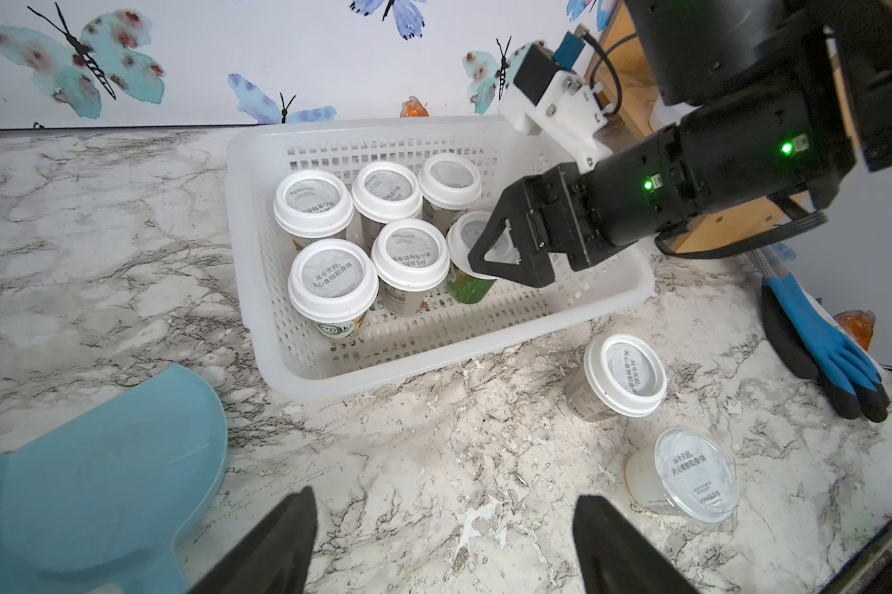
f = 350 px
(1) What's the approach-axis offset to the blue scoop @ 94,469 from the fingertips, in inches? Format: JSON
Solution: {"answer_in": 4.6}
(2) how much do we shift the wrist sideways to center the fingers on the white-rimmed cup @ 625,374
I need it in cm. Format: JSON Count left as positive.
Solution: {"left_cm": -16.5}
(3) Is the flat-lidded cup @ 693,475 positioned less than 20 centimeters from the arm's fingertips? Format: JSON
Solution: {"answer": false}
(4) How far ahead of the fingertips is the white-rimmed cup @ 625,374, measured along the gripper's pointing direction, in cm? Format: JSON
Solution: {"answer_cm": 19.6}
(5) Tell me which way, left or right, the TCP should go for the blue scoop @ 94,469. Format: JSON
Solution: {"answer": "left"}
